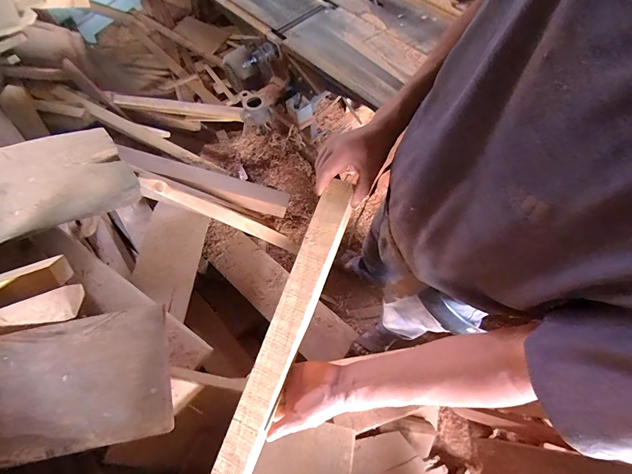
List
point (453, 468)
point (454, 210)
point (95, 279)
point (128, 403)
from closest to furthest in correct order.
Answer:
point (454, 210) < point (128, 403) < point (95, 279) < point (453, 468)

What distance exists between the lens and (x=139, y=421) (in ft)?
1.908

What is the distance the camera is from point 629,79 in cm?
15.6

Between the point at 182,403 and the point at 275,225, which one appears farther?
the point at 275,225

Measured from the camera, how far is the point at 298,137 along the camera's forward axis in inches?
50.77

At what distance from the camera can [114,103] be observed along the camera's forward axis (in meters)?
1.472

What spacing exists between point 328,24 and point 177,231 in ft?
2.842

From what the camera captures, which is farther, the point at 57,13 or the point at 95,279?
the point at 57,13

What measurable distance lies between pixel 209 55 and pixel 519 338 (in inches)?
93.42

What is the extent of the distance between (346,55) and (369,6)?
0.245 meters

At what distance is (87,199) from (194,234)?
339 mm

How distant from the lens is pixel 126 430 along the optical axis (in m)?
0.580

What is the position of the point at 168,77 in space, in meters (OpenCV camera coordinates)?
(-0.950, -1.032, 1.984)

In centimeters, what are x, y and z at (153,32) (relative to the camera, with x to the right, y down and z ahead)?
(-120.1, -151.2, 226.9)

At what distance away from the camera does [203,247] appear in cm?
118.9

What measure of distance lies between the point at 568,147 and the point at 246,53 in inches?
48.14

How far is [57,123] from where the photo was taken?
4.176 feet

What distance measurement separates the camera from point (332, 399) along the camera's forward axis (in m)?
0.422

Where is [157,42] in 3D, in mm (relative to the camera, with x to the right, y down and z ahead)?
(-1172, -1437, 2266)

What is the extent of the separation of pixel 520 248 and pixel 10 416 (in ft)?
2.902

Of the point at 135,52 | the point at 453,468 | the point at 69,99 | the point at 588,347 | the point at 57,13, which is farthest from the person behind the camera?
the point at 135,52

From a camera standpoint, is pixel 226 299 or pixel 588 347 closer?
pixel 588 347

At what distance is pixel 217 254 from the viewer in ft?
3.994
